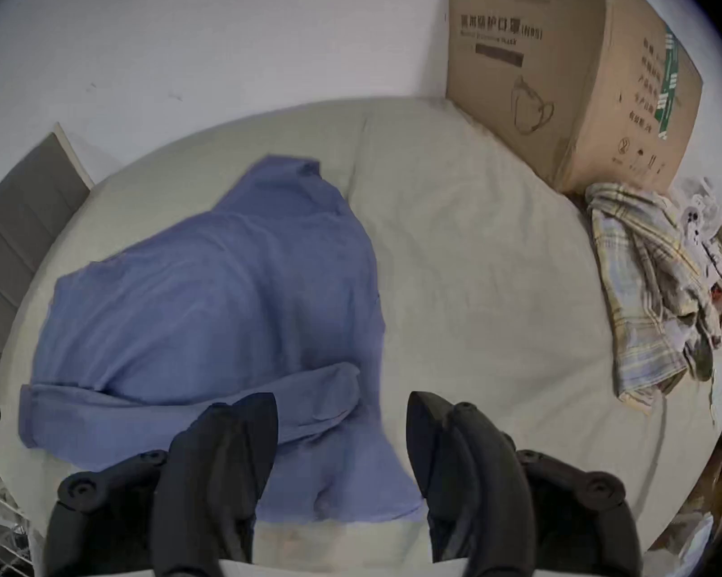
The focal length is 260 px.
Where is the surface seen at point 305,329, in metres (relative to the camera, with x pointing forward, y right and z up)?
(0.223, -0.049, -0.037)

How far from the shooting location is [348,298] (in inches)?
9.26

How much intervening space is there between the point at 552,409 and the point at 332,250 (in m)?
0.272

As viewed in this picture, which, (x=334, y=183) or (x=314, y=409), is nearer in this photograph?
(x=314, y=409)

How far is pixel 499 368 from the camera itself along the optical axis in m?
0.206

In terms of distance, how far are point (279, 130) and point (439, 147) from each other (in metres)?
0.380

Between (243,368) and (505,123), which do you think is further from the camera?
(505,123)

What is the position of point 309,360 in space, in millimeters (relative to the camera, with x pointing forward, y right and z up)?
(210, -44, -62)

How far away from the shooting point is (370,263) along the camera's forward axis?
25.5 centimetres

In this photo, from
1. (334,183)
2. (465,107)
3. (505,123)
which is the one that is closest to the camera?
(334,183)

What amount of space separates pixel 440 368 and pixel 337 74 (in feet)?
2.849

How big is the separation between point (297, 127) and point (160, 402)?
24.35 inches

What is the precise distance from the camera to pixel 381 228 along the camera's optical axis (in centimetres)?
30.8

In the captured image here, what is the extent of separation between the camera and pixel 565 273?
0.868 ft

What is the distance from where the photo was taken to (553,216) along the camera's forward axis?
32.8cm

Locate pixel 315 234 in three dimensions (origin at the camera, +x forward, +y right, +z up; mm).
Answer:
(281, -51, 61)

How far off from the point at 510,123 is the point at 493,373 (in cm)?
56.8

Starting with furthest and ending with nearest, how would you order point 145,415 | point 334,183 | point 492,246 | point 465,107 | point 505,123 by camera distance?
point 465,107, point 505,123, point 334,183, point 492,246, point 145,415

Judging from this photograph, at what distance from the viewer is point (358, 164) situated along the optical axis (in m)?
0.401

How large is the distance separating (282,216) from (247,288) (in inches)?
4.23

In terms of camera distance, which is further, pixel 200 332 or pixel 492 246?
pixel 492 246

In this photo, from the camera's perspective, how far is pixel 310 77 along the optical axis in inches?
24.43

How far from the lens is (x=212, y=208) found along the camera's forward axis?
0.344 meters
